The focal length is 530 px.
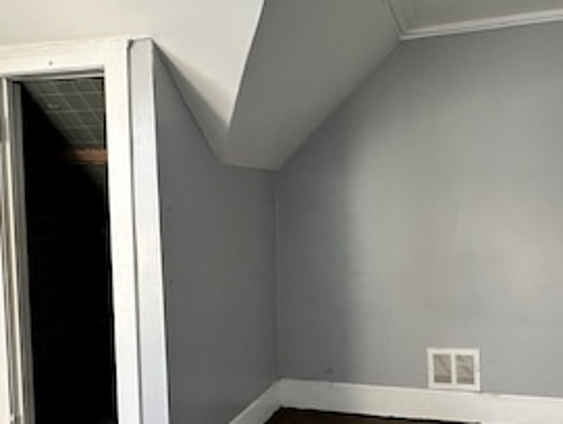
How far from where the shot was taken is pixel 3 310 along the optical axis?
231 centimetres

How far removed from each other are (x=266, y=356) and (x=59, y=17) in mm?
1919

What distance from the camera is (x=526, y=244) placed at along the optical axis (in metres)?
2.68

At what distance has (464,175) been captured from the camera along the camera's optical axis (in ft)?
9.17

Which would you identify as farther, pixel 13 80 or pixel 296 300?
pixel 296 300

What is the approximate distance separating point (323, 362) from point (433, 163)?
4.29 ft

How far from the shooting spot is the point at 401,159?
9.54ft

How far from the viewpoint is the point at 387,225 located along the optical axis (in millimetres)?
2937

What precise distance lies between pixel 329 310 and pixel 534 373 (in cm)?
116

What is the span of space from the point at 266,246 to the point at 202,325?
812 mm

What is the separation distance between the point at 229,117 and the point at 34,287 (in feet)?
4.75

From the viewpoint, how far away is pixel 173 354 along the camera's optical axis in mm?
2071

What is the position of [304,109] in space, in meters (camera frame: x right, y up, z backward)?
(0.13, 0.49, -2.66)

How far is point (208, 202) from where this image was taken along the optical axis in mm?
2416

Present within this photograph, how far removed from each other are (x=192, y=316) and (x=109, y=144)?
0.76 metres

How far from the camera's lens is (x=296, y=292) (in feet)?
10.2

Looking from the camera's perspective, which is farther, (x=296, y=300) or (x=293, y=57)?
(x=296, y=300)

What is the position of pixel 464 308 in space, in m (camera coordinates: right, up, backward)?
(1.01, -0.54, -2.77)

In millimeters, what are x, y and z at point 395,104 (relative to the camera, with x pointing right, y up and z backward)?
(645, 573, -2919)

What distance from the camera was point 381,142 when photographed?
116 inches

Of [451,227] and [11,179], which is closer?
[11,179]
